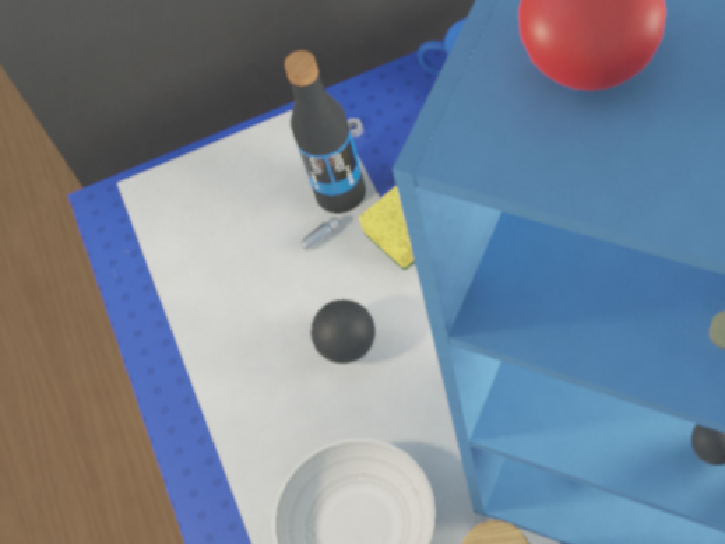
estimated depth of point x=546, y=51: 55.9 cm
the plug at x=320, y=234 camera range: 126.7 cm
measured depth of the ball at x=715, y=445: 84.6 cm
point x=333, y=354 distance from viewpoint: 115.8 cm
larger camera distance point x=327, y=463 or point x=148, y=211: Point x=148, y=211
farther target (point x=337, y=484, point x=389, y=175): Point x=389, y=175
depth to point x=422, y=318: 121.3 cm
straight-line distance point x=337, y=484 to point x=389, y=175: 37.6 cm
